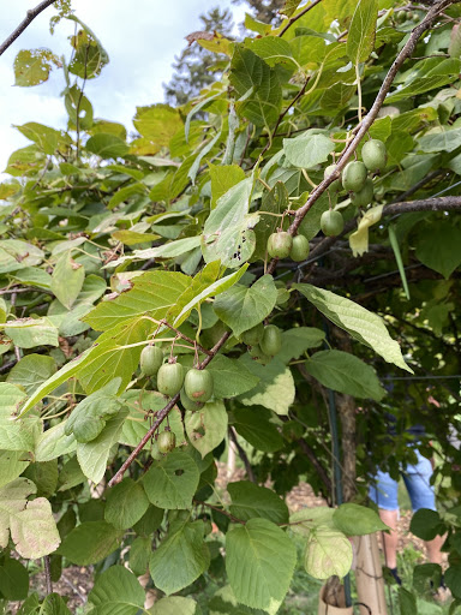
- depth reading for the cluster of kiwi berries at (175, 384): 52 centimetres
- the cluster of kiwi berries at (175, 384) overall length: 9 centimetres
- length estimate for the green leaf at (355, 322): 13 centimetres
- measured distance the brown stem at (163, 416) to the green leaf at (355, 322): 20 centimetres
